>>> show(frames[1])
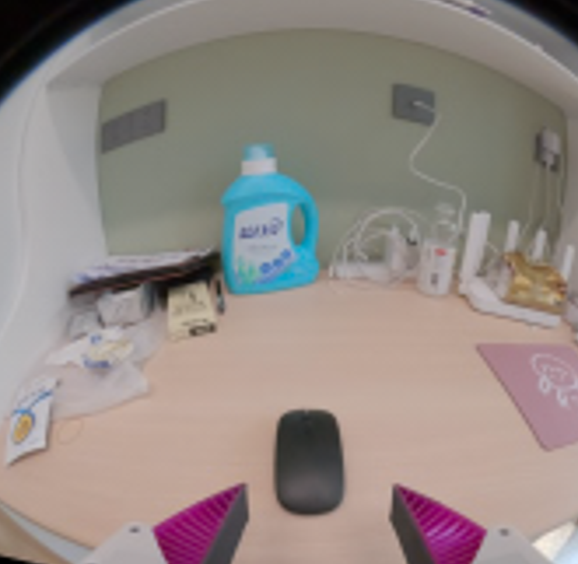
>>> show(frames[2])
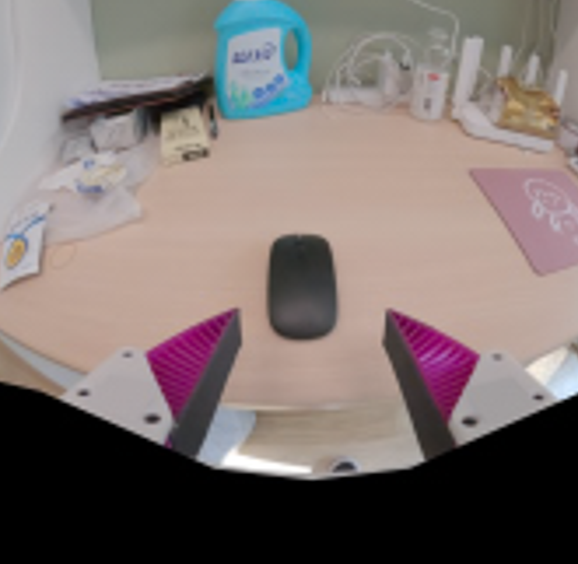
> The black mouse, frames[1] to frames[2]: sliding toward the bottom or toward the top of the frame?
toward the top
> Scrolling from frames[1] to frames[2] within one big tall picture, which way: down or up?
down
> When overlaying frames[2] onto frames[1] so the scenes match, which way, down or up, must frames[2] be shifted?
down
